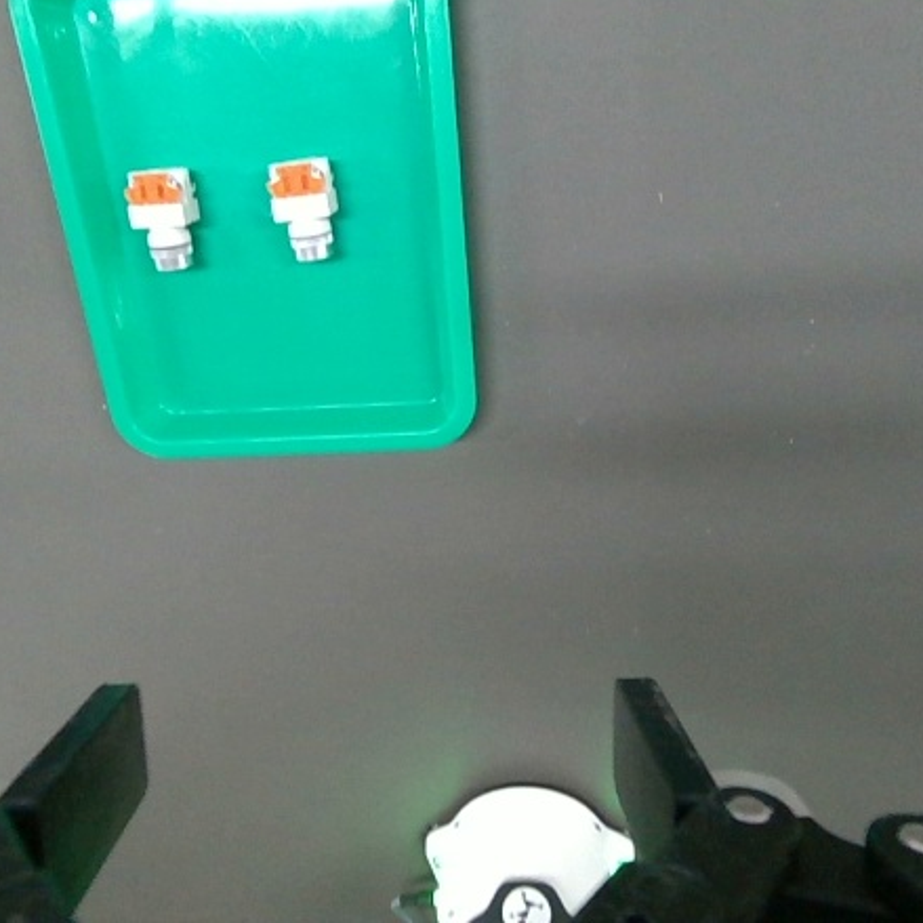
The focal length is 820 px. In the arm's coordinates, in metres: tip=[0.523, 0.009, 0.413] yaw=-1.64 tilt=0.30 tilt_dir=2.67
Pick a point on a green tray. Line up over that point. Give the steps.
Green tray: at (436, 232)
Where the gripper would land: (490, 299)
Gap right in the picture ≈ -0.035 m
Gap up in the picture ≈ 0.047 m
Picture right, in the arm's axes = (cos(yaw), sin(yaw)) = (cos(-1.64), sin(-1.64)) = (-0.069, -0.998)
Picture up, in the arm's axes = (-sin(yaw), cos(yaw)) = (0.998, -0.069)
Move = gap right × picture right + gap up × picture up = -0.035 × (-0.069, -0.998) + 0.047 × (0.998, -0.069) = (0.049, 0.032) m
Target = tip + move = (0.523, 0.009) + (0.049, 0.032) = (0.572, 0.041) m
Distance to move = √(0.049² + 0.032²) = 0.059 m
Already lined up (within 0.02 m)? 0.059 ≥ 0.02, so no
